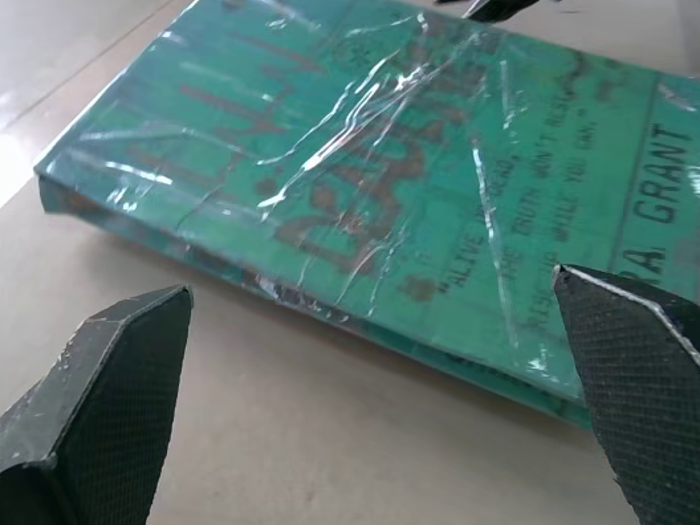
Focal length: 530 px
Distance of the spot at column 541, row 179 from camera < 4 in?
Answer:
no
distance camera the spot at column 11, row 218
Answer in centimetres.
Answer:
approx. 22.3 cm
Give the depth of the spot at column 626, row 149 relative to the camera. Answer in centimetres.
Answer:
approx. 22.2 cm
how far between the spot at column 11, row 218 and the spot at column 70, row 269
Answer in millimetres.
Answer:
approx. 44 mm
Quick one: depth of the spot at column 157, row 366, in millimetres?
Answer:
approx. 81 mm
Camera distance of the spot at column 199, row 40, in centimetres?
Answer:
approx. 24.6 cm
